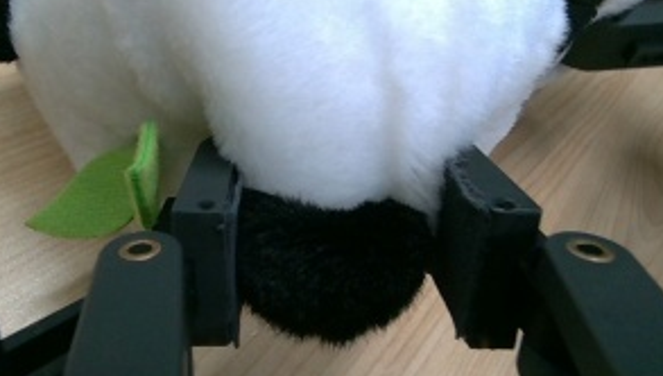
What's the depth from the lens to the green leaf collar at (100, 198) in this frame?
122 mm
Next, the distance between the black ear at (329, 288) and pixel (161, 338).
45 mm
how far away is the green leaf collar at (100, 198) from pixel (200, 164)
51 mm
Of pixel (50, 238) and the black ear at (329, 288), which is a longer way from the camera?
pixel (50, 238)
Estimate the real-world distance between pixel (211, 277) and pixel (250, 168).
26 mm
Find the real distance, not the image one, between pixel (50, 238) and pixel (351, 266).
89 mm
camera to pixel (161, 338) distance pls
55 mm
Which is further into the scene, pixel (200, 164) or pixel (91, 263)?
pixel (91, 263)
